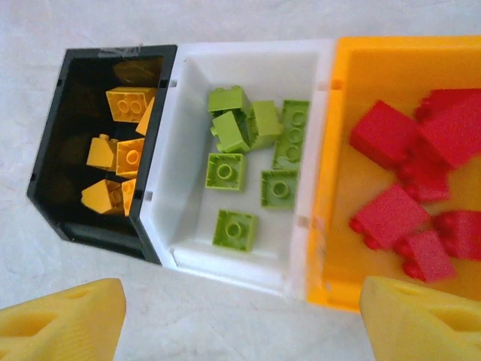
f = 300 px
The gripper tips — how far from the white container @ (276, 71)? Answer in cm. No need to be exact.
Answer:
Approximately 18 cm
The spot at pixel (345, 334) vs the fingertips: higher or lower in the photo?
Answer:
Lower
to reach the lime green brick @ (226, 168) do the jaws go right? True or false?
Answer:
False
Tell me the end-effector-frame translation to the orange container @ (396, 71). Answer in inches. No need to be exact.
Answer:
Right 4 in / up 2 in / forward 6 in
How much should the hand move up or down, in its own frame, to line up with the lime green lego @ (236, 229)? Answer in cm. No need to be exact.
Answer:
Down 7 cm
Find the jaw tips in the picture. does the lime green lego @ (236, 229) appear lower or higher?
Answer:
Higher
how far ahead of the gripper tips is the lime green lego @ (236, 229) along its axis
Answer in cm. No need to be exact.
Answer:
Approximately 14 cm
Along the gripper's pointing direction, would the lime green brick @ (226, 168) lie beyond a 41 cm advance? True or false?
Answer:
False
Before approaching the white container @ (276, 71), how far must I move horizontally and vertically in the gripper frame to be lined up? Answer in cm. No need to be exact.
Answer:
Right 3 cm / up 5 cm
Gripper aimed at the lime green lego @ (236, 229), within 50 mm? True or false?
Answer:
False
